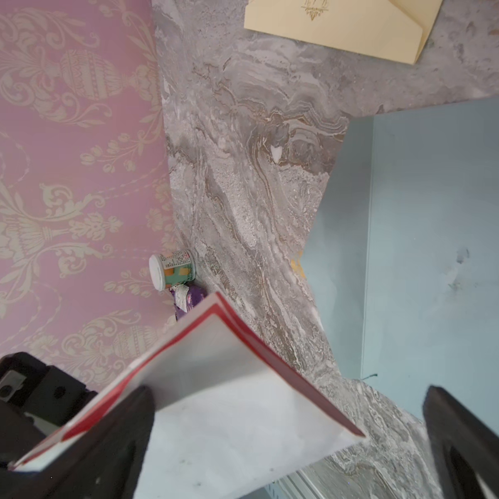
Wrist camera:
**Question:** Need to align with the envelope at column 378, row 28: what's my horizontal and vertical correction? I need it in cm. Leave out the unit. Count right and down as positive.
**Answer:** 6, -13

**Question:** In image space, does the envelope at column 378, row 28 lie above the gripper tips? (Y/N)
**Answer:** Y

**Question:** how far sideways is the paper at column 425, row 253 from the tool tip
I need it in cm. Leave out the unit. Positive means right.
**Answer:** 10

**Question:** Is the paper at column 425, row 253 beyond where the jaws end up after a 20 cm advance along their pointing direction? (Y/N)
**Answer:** N

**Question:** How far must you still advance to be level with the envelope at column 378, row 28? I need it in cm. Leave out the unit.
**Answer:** 18

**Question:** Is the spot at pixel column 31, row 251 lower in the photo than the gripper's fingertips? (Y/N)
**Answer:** N

